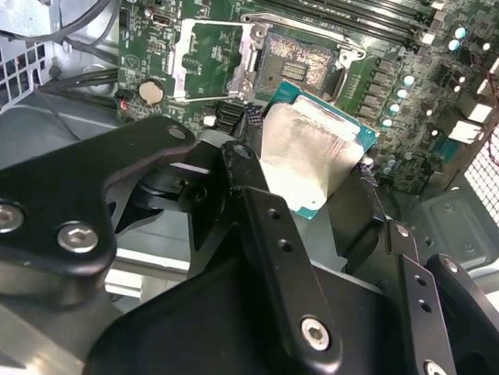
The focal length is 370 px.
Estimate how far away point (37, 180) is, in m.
0.067
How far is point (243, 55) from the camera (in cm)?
28.4
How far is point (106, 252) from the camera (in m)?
0.061
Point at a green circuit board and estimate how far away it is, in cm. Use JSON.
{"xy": [395, 13], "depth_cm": 27.1}
